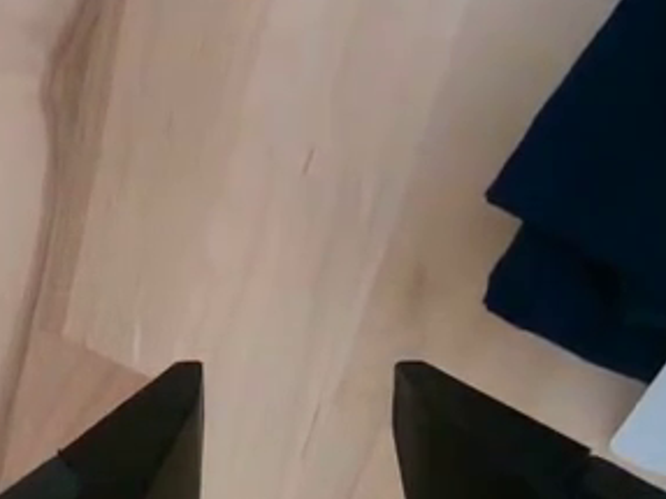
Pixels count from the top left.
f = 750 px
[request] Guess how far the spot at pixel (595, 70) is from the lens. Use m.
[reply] about 0.146 metres
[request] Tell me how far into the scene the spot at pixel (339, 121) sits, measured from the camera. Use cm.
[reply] about 17.9 centimetres
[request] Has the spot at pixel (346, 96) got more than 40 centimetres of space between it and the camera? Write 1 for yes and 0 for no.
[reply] 0
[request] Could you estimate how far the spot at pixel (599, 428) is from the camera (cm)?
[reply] about 17.6 centimetres
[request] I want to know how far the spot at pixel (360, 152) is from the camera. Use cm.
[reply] about 17.9 centimetres
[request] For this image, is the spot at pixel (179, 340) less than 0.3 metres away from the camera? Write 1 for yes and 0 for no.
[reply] 1
